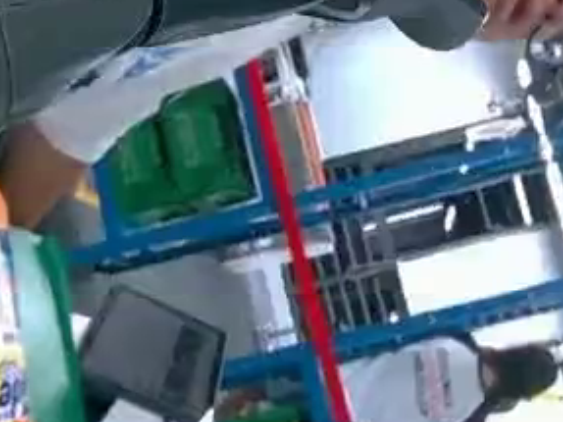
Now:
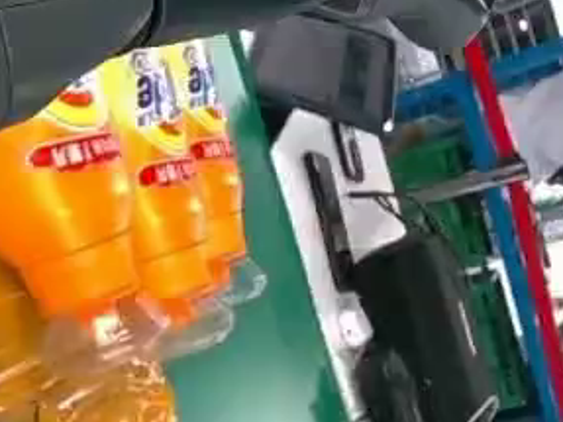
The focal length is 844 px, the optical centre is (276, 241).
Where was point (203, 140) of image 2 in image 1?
out of view
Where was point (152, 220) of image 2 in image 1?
out of view
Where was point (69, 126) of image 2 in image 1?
out of view
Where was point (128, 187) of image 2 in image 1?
out of view
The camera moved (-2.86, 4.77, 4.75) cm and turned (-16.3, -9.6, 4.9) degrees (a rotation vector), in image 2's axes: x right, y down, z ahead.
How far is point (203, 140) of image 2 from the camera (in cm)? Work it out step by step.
Match in image 1: out of view, so can't triangulate
Estimated depth ≈ 46.7 cm
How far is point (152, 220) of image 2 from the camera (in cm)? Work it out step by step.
Match in image 1: out of view, so can't triangulate
Estimated depth ≈ 42.0 cm
